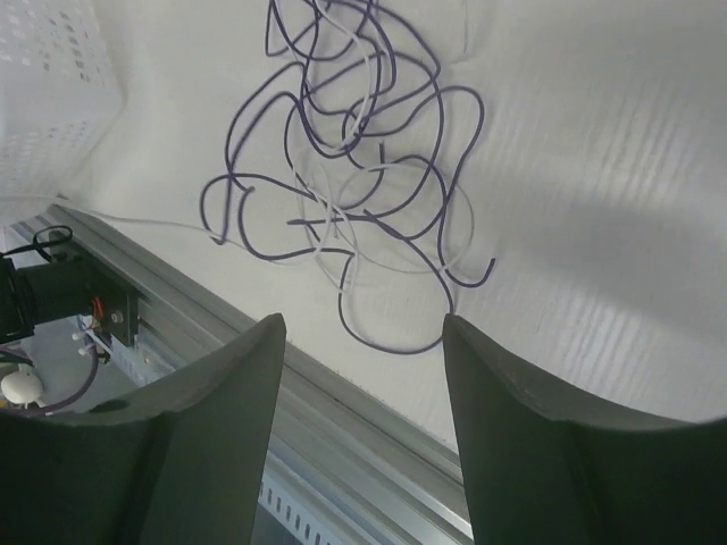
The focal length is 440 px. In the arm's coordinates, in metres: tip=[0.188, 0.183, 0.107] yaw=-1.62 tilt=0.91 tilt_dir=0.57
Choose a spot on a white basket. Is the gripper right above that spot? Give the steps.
White basket: at (59, 87)
Spot straight below the gripper: (474, 285)
Offset right in the image ≈ -0.304 m
Offset up in the image ≈ 0.126 m
Image right, in the arm's axes = (cos(yaw), sin(yaw)) = (cos(-1.62), sin(-1.62)) = (-0.049, -0.999)
Image up, in the arm's axes = (-sin(yaw), cos(yaw)) = (0.999, -0.049)
Move = offset right × image right + offset up × image up = -0.304 × (-0.049, -0.999) + 0.126 × (0.999, -0.049) = (0.141, 0.298) m
Target = tip + move = (0.188, 0.183) + (0.141, 0.298) = (0.329, 0.481) m
Length of the move = √(0.141² + 0.298²) = 0.330 m
Lined up (within 0.02 m)? 0.330 ≥ 0.02, so no
